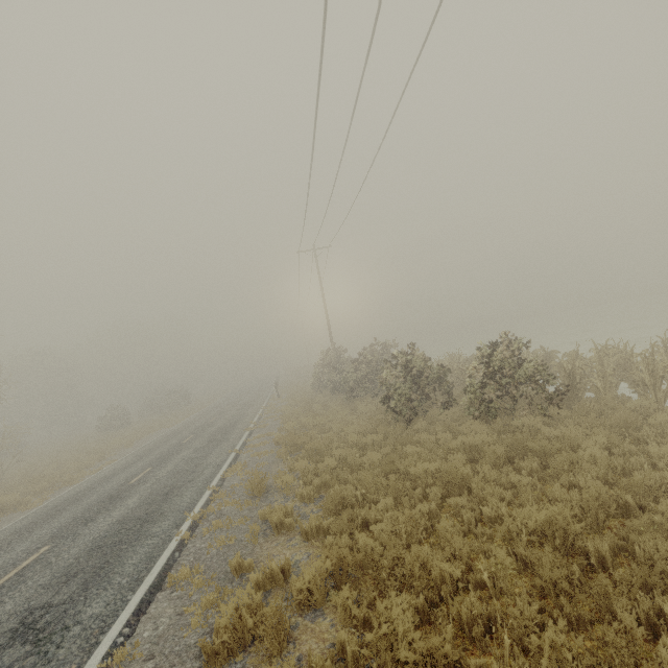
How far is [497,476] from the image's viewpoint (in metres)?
7.08

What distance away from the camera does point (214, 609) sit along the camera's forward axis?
17.2 ft

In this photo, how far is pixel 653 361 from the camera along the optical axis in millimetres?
9516

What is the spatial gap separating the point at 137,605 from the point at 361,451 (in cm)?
665

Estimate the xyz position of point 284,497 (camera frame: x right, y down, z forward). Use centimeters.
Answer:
(-131, 431, 881)

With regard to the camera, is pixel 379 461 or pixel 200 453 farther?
pixel 200 453

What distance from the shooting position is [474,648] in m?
3.88

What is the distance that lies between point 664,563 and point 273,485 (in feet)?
27.3

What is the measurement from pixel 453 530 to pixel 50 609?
7.11 meters

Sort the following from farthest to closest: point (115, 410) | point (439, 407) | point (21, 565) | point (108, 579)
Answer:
1. point (115, 410)
2. point (439, 407)
3. point (21, 565)
4. point (108, 579)

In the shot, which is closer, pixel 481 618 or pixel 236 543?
pixel 481 618

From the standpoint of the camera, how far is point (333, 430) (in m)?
14.3

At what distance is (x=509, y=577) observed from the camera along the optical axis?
4562mm

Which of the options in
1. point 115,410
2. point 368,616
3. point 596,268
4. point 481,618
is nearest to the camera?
point 481,618

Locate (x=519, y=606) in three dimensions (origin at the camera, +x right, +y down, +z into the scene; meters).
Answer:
(2.26, 3.33, 4.08)

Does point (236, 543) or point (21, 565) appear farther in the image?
point (21, 565)

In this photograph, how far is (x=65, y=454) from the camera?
80.9ft

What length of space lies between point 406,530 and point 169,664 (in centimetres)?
382

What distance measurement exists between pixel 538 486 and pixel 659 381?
5689 millimetres
